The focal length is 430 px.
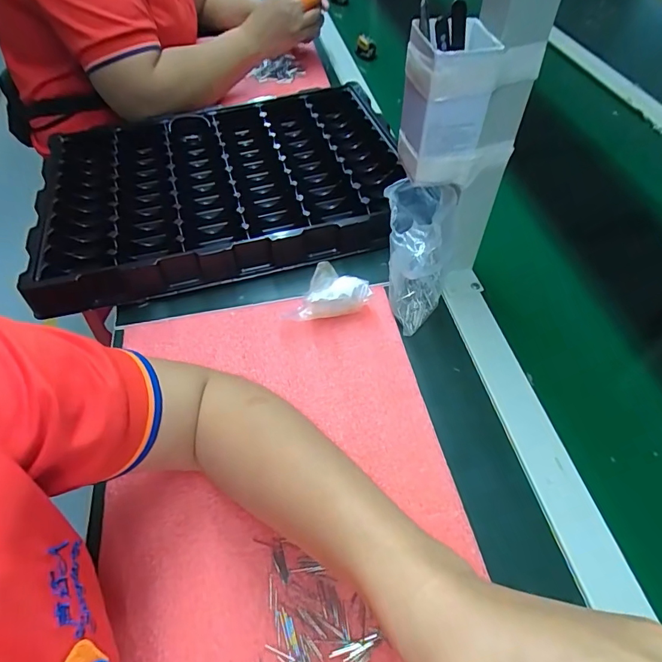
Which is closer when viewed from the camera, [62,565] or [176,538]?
[62,565]

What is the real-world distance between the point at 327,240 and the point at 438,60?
0.219 m

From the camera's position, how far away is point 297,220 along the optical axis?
0.506m

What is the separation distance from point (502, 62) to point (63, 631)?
1.414 ft

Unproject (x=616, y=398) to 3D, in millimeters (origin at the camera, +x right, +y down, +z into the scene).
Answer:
(536, 128, 811)

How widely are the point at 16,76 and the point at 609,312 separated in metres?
1.058

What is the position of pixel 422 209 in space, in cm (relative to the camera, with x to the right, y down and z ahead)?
(10.0, -13.3, 47.7)

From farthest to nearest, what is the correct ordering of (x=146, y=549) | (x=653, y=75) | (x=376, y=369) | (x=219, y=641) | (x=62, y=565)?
(x=653, y=75)
(x=376, y=369)
(x=146, y=549)
(x=219, y=641)
(x=62, y=565)

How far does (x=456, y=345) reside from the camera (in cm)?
43.2

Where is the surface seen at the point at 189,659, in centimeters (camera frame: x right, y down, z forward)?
(-9.2, 21.4, 27.6)

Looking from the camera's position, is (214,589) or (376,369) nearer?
(214,589)

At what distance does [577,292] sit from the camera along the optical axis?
30.45 inches

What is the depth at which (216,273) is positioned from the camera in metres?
0.479

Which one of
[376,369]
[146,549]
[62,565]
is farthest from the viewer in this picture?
[376,369]

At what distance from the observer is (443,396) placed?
407 mm

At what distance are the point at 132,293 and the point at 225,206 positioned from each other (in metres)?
0.177

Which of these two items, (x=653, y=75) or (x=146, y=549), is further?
(x=653, y=75)

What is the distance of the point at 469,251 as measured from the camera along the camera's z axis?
463mm

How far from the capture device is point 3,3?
588 mm

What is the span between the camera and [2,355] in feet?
0.636

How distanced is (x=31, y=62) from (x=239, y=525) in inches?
29.24

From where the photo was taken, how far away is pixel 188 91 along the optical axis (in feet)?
2.382

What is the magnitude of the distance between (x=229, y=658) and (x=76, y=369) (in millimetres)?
210
